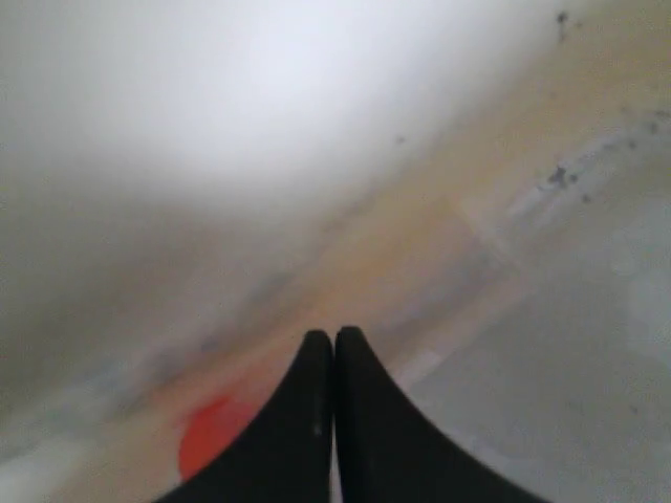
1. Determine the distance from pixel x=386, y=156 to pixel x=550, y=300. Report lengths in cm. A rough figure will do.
Roughly 6 cm in a straight line.
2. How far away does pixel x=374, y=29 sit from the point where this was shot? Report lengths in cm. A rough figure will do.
Depth: 16 cm.
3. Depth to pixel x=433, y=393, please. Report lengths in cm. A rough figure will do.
That's 15 cm.
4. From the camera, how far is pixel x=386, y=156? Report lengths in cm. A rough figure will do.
About 16 cm from the camera.
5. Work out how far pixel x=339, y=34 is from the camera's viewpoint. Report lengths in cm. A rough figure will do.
16 cm, roughly.
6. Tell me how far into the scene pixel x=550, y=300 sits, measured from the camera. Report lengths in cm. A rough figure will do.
Looks like 14 cm.
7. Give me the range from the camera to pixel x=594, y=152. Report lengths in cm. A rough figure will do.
Maybe 13 cm.
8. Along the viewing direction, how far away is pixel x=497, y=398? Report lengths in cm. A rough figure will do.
About 14 cm from the camera.
